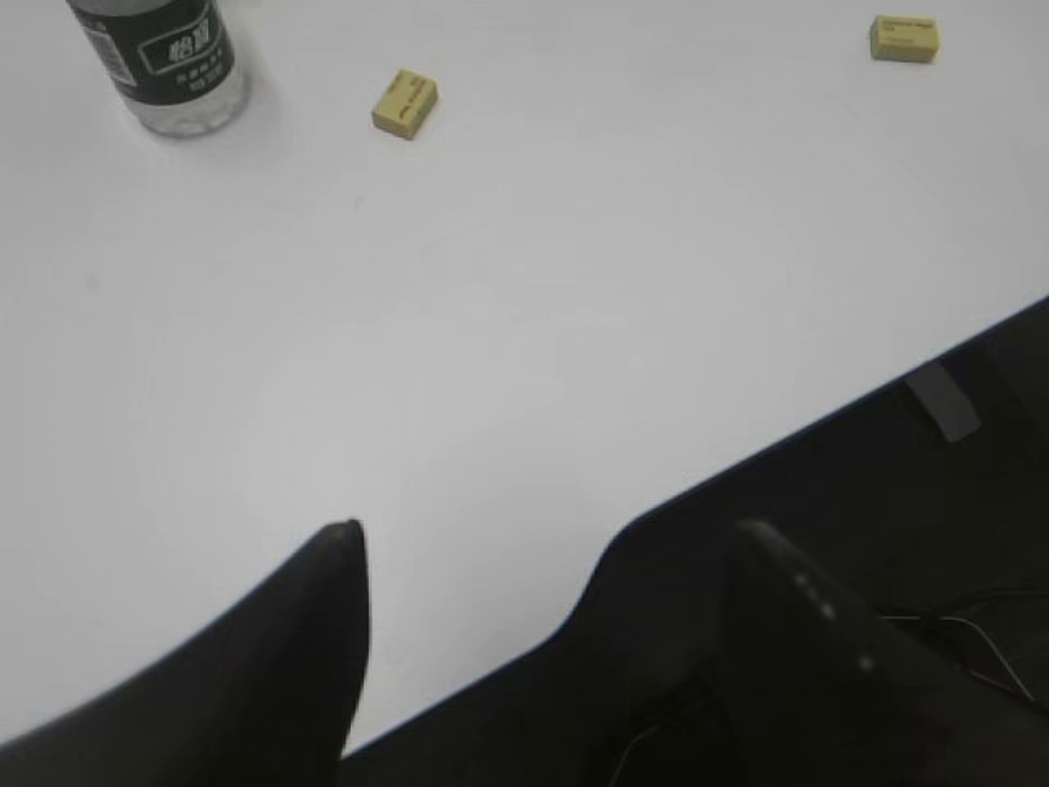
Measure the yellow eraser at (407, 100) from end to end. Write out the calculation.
Real size ≈ 3.4 cm
Edge pixels: (388, 132), (423, 77)
Apparent size = sqrt((423 - 388)^2 + (132 - 77)^2) = 65 px
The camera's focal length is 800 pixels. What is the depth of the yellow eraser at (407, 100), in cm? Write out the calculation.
Distance = focal length * real size / apparent size = 800 * 3.4 / 65 = 41.8 cm
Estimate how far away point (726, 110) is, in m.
0.420
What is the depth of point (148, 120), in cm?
39.2
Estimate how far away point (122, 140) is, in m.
0.402
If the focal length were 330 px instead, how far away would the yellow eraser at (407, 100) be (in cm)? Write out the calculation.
Distance = focal length * real size / apparent size = 330 * 3.4 / 65 = 17.3 cm
